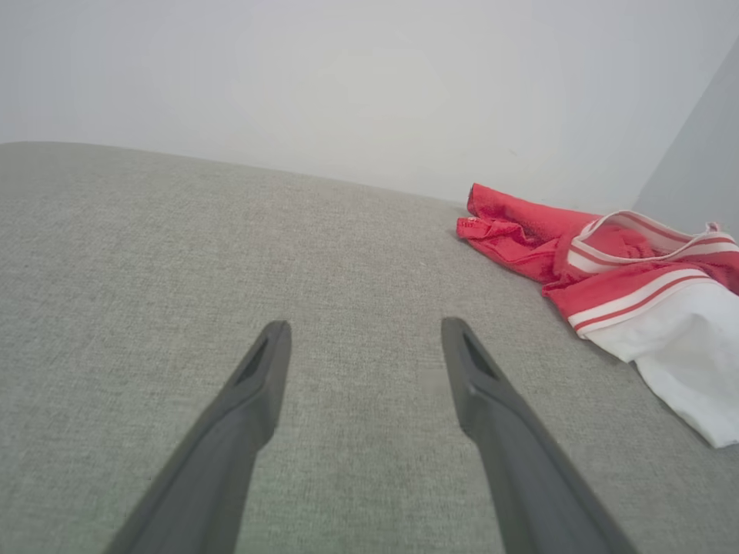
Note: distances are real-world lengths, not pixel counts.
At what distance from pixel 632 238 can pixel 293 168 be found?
0.459m

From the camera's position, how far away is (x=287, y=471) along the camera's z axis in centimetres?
15.4

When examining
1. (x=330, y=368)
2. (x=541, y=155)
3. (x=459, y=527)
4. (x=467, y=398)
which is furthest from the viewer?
(x=541, y=155)

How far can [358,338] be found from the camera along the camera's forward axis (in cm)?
21.0

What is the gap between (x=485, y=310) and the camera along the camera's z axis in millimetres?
247

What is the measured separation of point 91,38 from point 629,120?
0.783 meters

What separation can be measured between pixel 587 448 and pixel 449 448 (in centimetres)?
7.2

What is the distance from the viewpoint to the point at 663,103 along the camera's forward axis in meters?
0.568

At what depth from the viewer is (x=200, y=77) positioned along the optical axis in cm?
49.8

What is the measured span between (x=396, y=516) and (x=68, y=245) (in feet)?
0.815

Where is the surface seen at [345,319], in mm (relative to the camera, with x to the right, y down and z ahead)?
(-14, 24, 219)

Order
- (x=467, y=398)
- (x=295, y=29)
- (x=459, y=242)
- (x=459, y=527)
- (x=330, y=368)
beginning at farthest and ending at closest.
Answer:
1. (x=295, y=29)
2. (x=459, y=242)
3. (x=330, y=368)
4. (x=459, y=527)
5. (x=467, y=398)

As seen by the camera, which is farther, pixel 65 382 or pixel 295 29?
pixel 295 29

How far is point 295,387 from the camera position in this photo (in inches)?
7.12

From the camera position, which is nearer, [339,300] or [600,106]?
[339,300]

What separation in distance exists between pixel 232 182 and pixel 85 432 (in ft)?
0.805

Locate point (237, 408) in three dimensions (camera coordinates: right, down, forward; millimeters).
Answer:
(-26, 25, 74)

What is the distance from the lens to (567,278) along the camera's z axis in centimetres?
26.3

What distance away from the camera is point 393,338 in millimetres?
215

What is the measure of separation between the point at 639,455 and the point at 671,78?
626 mm

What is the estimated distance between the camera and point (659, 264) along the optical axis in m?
0.245

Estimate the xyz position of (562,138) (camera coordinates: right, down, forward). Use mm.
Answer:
(308, -221, 590)

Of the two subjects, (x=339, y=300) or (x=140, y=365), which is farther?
(x=339, y=300)
